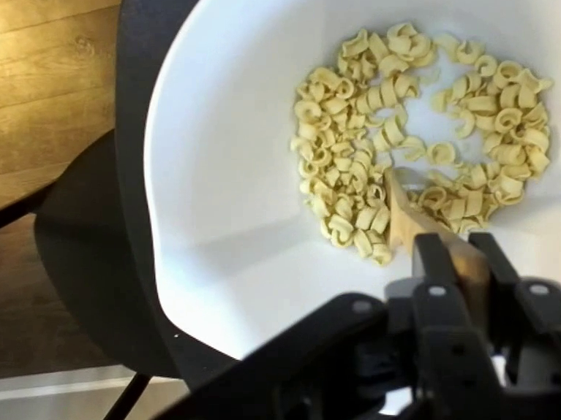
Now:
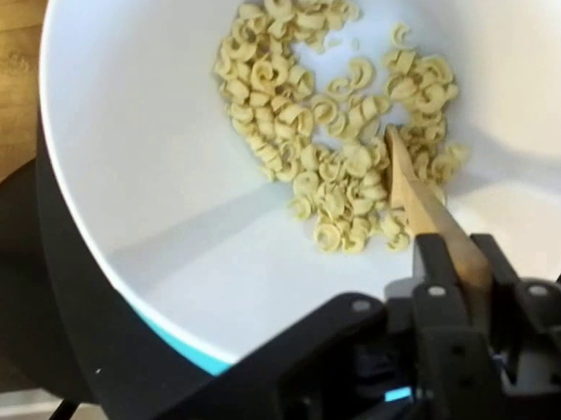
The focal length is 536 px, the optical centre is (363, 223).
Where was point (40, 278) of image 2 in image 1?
[115, 253]
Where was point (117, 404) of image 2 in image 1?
[197, 372]
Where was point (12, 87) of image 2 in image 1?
[80, 71]
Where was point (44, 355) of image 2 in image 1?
[120, 329]
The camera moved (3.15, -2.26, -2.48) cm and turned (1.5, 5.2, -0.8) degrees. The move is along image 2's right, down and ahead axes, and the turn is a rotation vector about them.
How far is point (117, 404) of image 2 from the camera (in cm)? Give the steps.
Same point in image 1: (197, 372)
Lens distortion: small
With the camera's turn undone = (197, 372) rotated by (-1.5, -5.2, 0.8) degrees = (138, 390)
Parallax in x = 138 - 117 = 21 px
Pixels from centre = 138 - 363 = -225 px
Depth = (focal length · move right - pixels from centre · move ahead) / parallax = (536 · 3.15 - (-225) · (-2.48)) / 21 = (1688.4 - 558) / 21 = 1130.4 / 21 = 53.8 cm
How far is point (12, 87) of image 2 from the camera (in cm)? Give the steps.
Same point in image 1: (80, 71)
Lens distortion: small
With the camera's turn undone = (80, 71) rotated by (-1.5, -5.2, 0.8) degrees = (19, 74)
Parallax in y = 74 - 87 = -13 px
Pixels from centre = 74 - 223 = -149 px
Depth = (focal length · move down - pixels from centre · move ahead) / parallax = (536 · (-2.26) - (-149) · (-2.48)) / (-13) = (-1211.36 - 369.52) / (-13) = -1580.88 / (-13) = 121.6 cm
